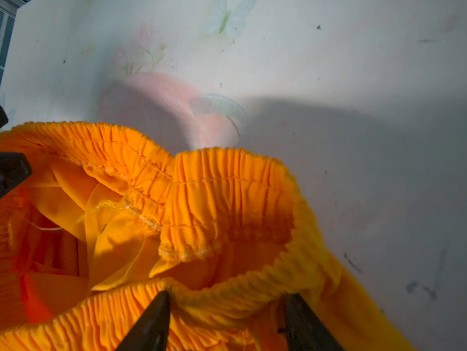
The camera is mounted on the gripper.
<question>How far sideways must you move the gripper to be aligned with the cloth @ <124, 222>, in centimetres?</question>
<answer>Something like 6.8 centimetres to the left.</answer>
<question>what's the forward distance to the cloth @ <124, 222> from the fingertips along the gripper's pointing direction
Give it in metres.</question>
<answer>Roughly 0.059 metres ahead of the tips.</answer>
